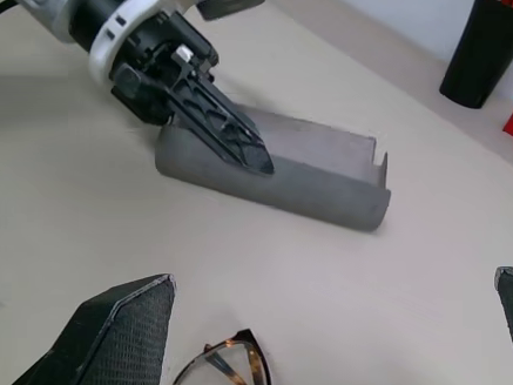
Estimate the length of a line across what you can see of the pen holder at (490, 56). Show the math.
Actual span ≈ 12.2 cm
Opposite edges: (470, 107), (510, 8)
Span in the image = √((510 − 470)² + (107 − 8)²) = 107 px
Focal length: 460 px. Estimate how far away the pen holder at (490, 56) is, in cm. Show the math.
Distance from the camera = focal length × actual span / span in the image = 460 × 12.2 / 107 = 52.4 cm
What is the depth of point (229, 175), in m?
0.312
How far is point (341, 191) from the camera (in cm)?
31.7
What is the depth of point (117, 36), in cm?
26.6
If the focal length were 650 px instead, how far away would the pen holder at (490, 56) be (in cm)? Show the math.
Distance from the camera = focal length × actual span / span in the image = 650 × 12.2 / 107 = 74.1 cm
